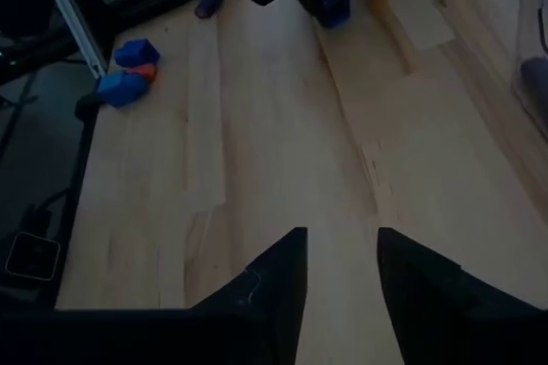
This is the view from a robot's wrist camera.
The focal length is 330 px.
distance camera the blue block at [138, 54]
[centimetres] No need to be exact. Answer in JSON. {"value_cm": 47}
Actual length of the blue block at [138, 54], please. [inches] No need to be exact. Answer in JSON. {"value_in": 2}
